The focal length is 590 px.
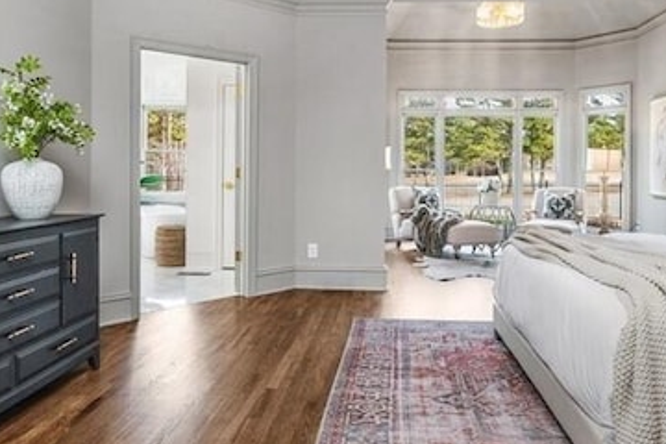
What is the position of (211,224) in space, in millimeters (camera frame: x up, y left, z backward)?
(-18, 1334, -6541)

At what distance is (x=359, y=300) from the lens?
196 inches

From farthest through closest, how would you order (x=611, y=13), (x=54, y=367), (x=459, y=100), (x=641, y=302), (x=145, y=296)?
1. (x=459, y=100)
2. (x=611, y=13)
3. (x=145, y=296)
4. (x=54, y=367)
5. (x=641, y=302)

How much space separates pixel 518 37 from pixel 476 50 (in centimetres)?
62

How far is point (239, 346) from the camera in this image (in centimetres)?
372

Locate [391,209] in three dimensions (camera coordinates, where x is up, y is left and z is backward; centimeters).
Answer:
(19, -86, -871)

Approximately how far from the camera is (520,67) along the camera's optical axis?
867cm

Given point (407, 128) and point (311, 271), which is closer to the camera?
point (311, 271)

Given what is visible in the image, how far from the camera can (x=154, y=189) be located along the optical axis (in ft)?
30.0

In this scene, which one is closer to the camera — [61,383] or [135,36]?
[61,383]

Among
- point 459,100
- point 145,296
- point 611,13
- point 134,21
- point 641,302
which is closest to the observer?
point 641,302

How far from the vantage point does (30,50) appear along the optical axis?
343 cm

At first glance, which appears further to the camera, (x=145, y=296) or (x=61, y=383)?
(x=145, y=296)

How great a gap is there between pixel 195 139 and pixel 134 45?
7.58 ft

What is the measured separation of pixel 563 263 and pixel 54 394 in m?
2.50

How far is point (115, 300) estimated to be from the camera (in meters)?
4.27

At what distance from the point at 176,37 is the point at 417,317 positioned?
9.19 ft

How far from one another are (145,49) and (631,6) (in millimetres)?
5533

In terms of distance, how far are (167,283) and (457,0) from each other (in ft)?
12.4

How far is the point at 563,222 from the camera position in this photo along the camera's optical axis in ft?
24.5

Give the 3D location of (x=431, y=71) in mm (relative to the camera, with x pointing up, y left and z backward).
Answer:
(2281, -1489, -8782)

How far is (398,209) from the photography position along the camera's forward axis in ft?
27.6

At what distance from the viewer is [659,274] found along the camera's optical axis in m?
2.11
